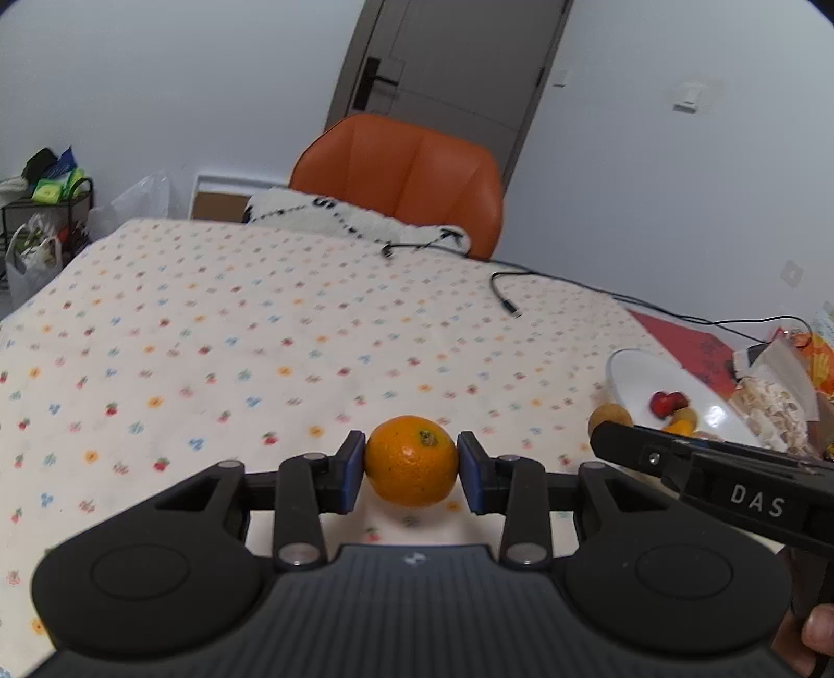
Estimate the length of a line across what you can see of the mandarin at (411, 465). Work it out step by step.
Real span ≈ 3.5 cm
Edge pixels: (411, 415), (411, 508)
Span in pixels = 508 - 415 = 93 px
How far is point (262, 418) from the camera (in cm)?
18.7
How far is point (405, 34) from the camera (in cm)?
117.6
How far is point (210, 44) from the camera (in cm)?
98.4
